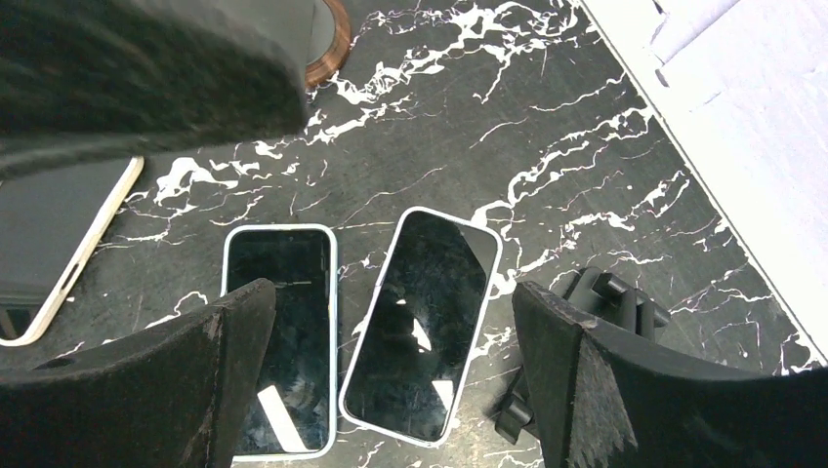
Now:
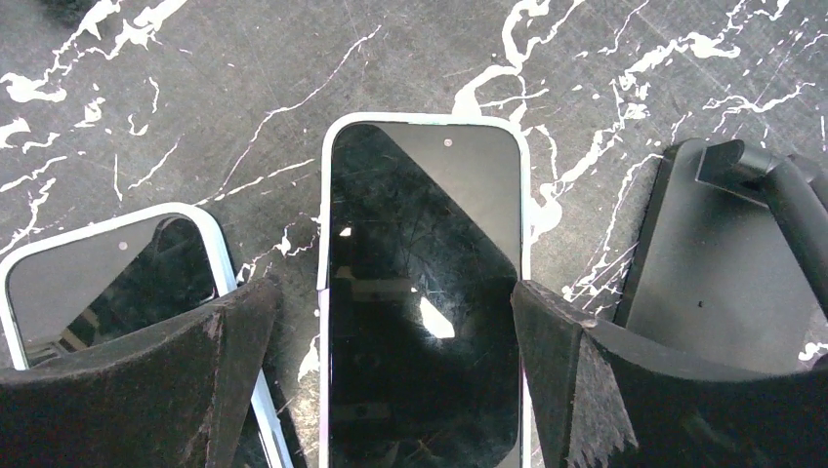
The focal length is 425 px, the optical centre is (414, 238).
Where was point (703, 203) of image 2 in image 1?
[591, 302]
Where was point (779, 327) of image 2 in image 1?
hidden
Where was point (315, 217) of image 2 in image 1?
[385, 252]
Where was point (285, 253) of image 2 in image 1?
[365, 265]
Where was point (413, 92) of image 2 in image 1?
[454, 202]
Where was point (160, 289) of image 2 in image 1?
[302, 265]
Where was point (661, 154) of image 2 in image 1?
[578, 271]
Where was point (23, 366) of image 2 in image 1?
[225, 283]
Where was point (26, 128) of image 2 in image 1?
[258, 167]
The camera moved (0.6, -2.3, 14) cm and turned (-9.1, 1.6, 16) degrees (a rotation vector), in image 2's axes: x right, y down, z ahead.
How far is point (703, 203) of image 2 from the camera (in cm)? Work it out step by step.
Match in image 1: (591, 302)
Lens distortion: small
Without the rotation = (591, 302) rotated by (9.1, -1.6, -16) degrees = (578, 186)
Shift in x = 578 − 703 = -125 px
Pixels from centre = 578 − 414 = 164 px
Depth = (focal length × move right − pixels from centre × move ahead) ÷ shift = (425 × 0.6 − 164 × 14) ÷ (-125) = (255 − 2296) ÷ (-125) = -2041 ÷ (-125) = 16.3 cm
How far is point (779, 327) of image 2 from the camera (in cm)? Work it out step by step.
Match in image 1: hidden, so can't triangulate
Estimated depth ≈ 17.1 cm
